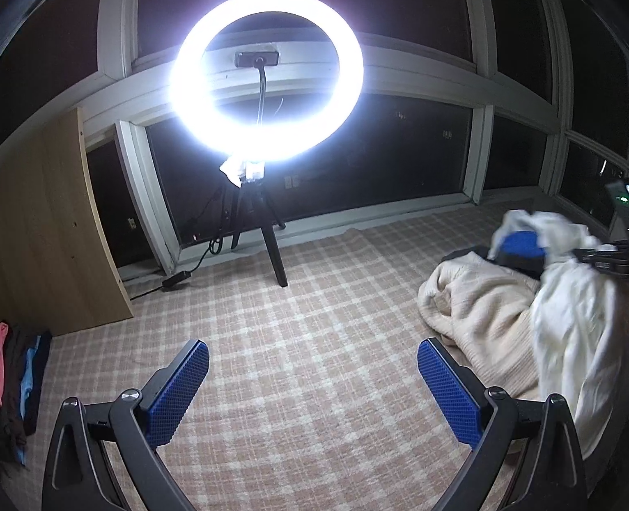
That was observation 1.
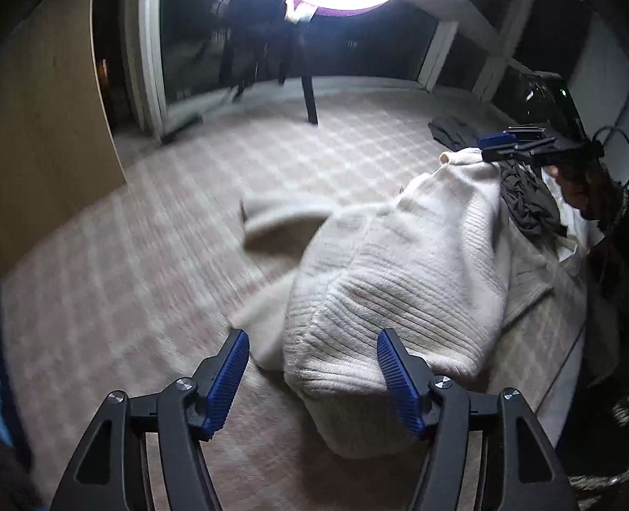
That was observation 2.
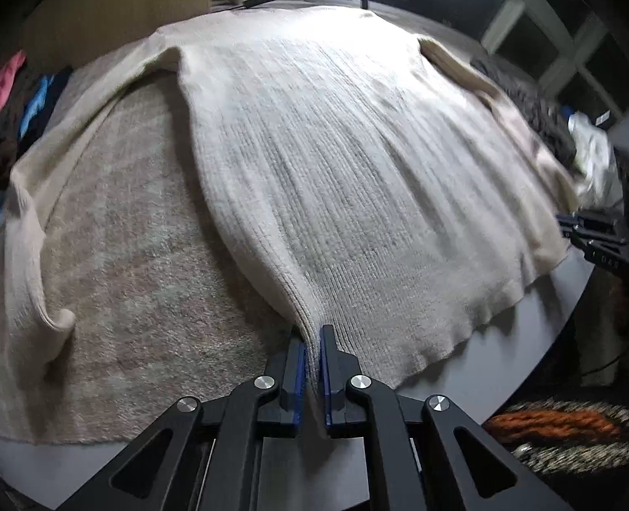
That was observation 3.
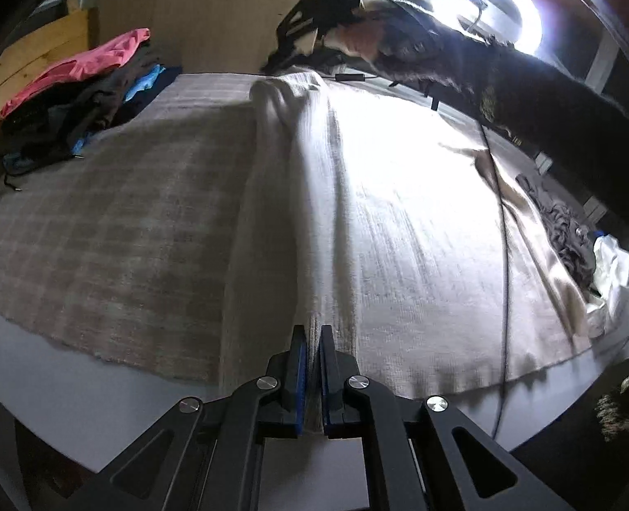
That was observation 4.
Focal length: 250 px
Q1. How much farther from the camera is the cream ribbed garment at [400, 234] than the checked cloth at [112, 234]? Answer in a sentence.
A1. From the viewpoint, the cream ribbed garment at [400, 234] is farther than the checked cloth at [112, 234] by approximately 6.1 cm.

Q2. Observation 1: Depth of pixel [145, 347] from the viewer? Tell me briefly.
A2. From the lens, pixel [145, 347] is about 32.8 cm away.

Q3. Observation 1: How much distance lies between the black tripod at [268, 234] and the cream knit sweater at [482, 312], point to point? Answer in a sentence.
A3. Measured point to point, the black tripod at [268, 234] and the cream knit sweater at [482, 312] are 34.5 cm apart.

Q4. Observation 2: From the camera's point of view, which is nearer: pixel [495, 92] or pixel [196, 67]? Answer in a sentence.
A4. Of pixel [196, 67] and pixel [495, 92], the one nearer the lens is pixel [196, 67].

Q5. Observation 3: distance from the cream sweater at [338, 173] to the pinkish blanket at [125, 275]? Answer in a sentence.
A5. The cream sweater at [338, 173] and the pinkish blanket at [125, 275] sit about 14.2 cm from each other.

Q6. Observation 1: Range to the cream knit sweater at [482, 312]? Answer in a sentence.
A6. The z-distance from the camera to the cream knit sweater at [482, 312] is 25.8 cm.

